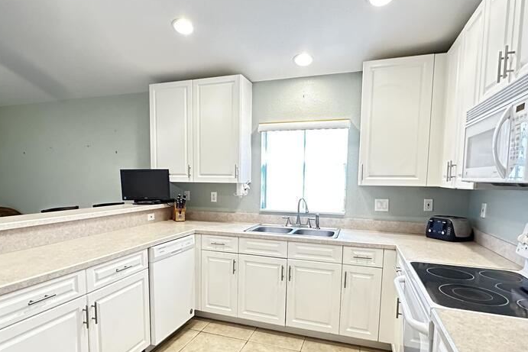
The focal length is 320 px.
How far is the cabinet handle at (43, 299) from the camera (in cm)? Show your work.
Edges: (28, 304), (56, 294)
Real size ≈ 15.0 cm
Size in pixels = √((56 - 28)² + (304 - 294)²) = 30 px
Distance from the camera = focal length × real size / size in pixels = 320 × 15.0 / 30 = 160.0 cm
